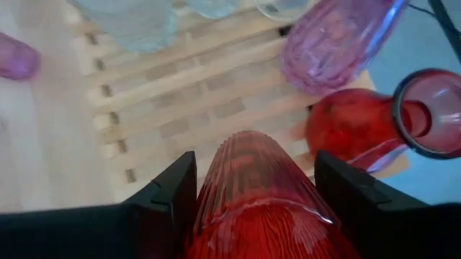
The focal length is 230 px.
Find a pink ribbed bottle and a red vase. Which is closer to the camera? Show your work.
Pink ribbed bottle: pixel (19, 58), depth ≈ 36.1 cm
Red vase: pixel (365, 124), depth ≈ 14.5 cm
Compare the depths: 14.5 < 36.1
Closer to the camera: red vase
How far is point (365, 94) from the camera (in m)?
0.160
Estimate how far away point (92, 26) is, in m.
0.226
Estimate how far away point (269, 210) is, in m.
0.064
